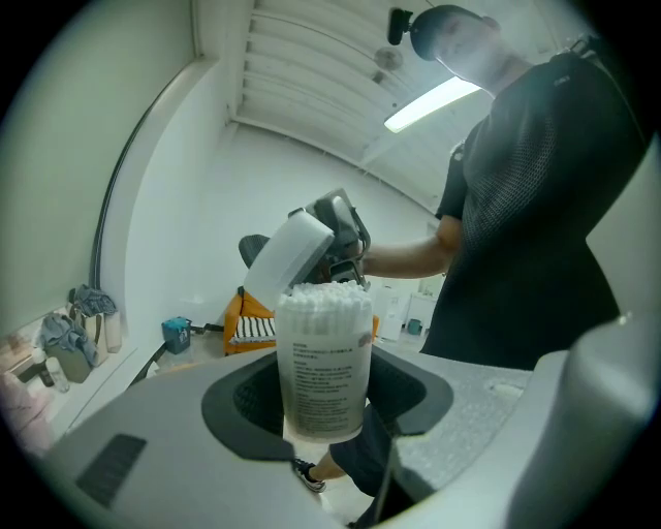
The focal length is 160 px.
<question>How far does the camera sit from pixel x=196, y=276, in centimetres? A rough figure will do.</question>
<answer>154</answer>
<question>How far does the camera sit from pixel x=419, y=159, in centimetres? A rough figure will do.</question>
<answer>202</answer>
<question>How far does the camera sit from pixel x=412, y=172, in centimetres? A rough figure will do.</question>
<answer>236</answer>
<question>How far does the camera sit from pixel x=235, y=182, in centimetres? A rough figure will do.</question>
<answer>166</answer>
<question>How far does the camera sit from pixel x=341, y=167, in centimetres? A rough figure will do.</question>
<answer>227</answer>
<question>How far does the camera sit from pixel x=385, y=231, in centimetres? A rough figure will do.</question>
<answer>275</answer>
